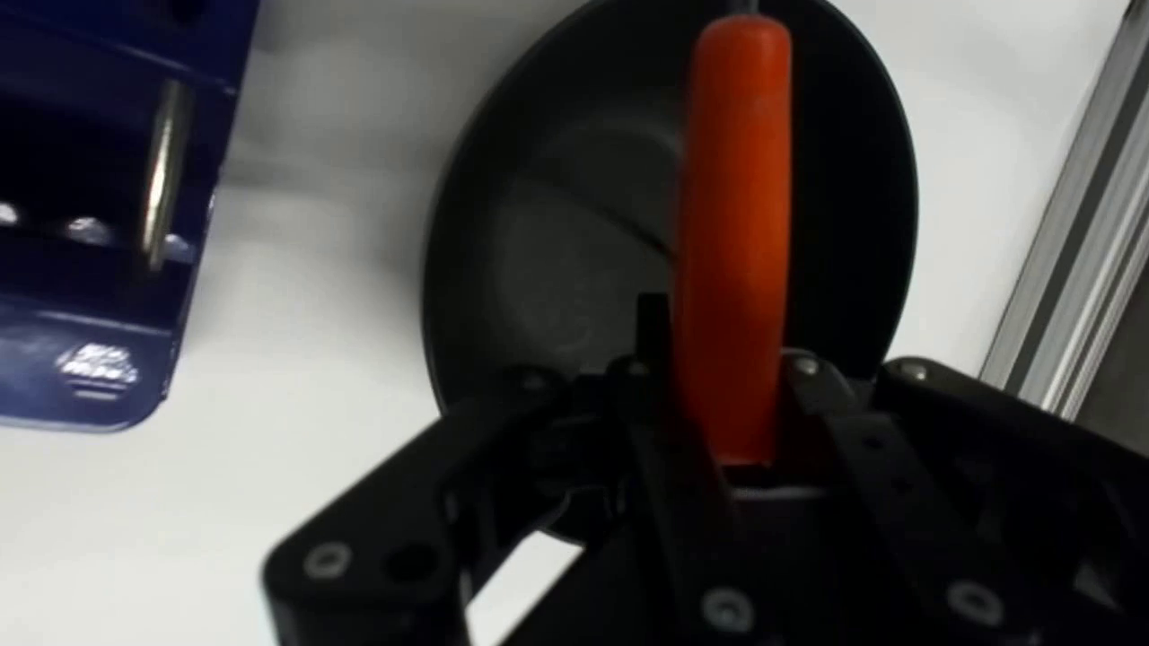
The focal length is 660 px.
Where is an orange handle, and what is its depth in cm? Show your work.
Position in the image: (736, 173)
Endpoints: (679, 235), (788, 242)
Apparent span = √((788 - 679)² + (242 - 235)²) = 109 px
True span ≈ 2.1 cm
Depth = focal length × true span / apparent span = 660 × 2.1 / 109 = 12.7 cm
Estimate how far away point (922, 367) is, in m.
0.129
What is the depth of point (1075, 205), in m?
0.325
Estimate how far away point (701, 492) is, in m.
0.087
